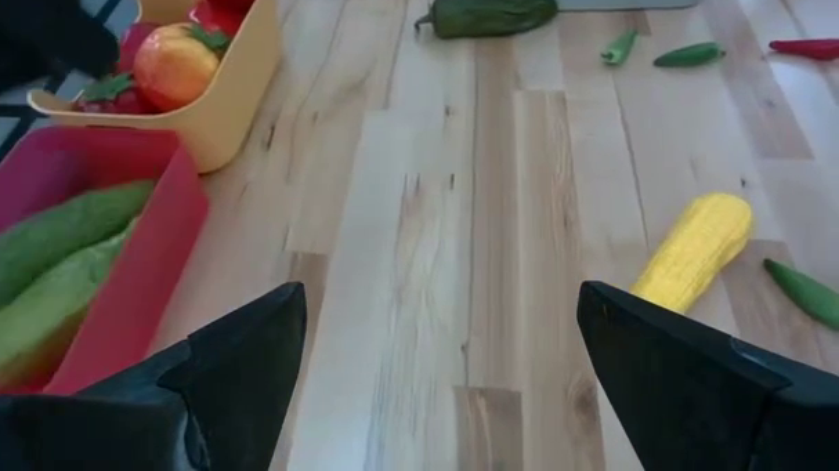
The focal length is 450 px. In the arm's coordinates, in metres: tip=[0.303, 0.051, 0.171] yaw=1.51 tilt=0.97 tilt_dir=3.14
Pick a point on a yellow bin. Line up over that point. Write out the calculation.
Yellow bin: at (237, 112)
Where the gripper would land: (444, 442)
Offset right in the picture ≈ -0.157 m
Offset up in the picture ≈ 0.242 m
Picture right, in the arm's axes = (cos(yaw), sin(yaw)) = (cos(1.51), sin(1.51)) = (0.061, 0.998)
Picture up, in the arm's axes = (-sin(yaw), cos(yaw)) = (-0.998, 0.061)
Move = offset right * picture right + offset up * picture up = -0.157 * (0.061, 0.998) + 0.242 * (-0.998, 0.061) = (-0.251, -0.142) m
Goal = tip + move = (0.303, 0.051) + (-0.251, -0.142) = (0.052, -0.091) m
Distance to move = sqrt((-0.251)^2 + (-0.142)^2) = 0.288 m
Lined up before moving (within 0.02 m)? 0.288 >= 0.02, so no
